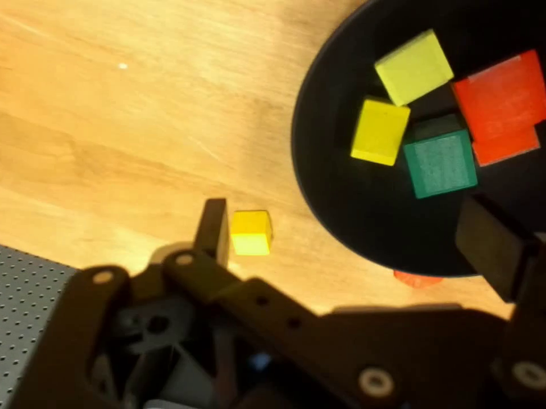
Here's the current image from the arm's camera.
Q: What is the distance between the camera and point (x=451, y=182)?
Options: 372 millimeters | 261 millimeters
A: 261 millimeters
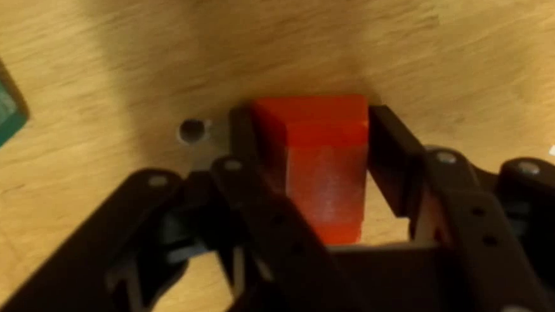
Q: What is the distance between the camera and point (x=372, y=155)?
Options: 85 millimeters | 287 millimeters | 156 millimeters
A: 156 millimeters
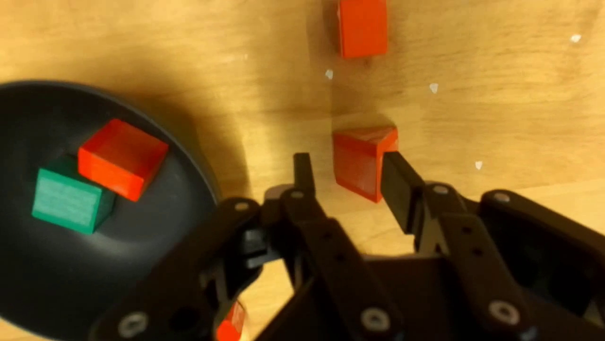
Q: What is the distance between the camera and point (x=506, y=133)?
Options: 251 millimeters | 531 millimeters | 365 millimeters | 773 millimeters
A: 251 millimeters
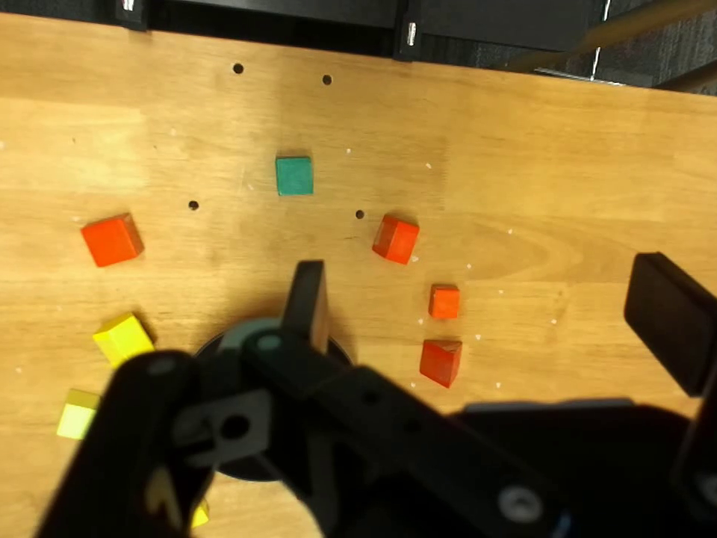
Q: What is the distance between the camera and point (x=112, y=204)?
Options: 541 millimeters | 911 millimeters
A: 541 millimeters
